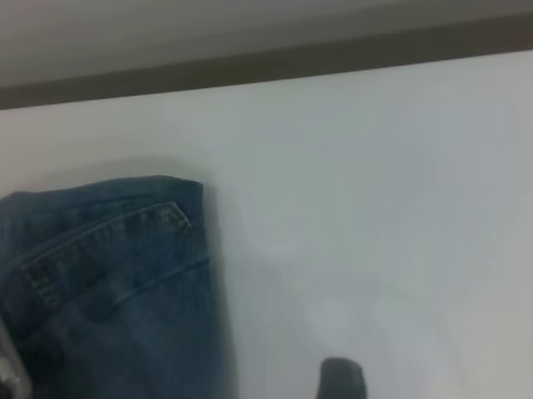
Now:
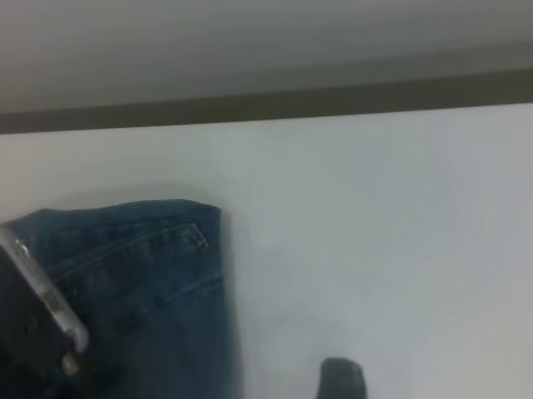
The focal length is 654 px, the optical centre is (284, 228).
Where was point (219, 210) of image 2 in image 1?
[201, 185]
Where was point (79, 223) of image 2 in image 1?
[51, 204]
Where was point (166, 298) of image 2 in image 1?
[145, 284]
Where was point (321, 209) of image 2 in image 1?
[311, 179]
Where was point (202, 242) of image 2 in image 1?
[183, 221]
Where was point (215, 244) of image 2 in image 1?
[198, 223]
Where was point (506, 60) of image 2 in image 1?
[515, 4]
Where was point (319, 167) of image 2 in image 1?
[308, 133]
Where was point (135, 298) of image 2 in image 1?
[112, 285]
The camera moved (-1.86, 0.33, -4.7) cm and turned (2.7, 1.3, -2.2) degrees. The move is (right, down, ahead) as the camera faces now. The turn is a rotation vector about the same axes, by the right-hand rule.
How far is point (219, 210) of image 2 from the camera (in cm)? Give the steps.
In image 1: (201, 185)
Lens distortion: small
Without the rotation = (201, 185) rotated by (-2.7, -1.3, 2.2) degrees = (187, 212)
Parallax in x = 187 − 219 = -32 px
Pixels from centre = 187 − 284 = -97 px
Depth = (focal length × move right − pixels from centre × move ahead) / parallax = (654 × (-1.86) − (-97) × (-4.7)) / (-32) = (-1216.44 − 455.9) / (-32) = -1672.34 / (-32) = 52.3 cm
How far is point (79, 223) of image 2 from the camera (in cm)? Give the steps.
In image 1: (51, 204)
Lens distortion: small
Without the rotation = (51, 204) rotated by (-2.7, -1.3, 2.2) degrees = (35, 225)
Parallax in x = 35 − 79 = -44 px
Pixels from centre = 35 − 284 = -249 px
Depth = (focal length × move right − pixels from centre × move ahead) / parallax = (654 × (-1.86) − (-249) × (-4.7)) / (-44) = (-1216.44 − 1170.3) / (-44) = -2386.74 / (-44) = 54.2 cm
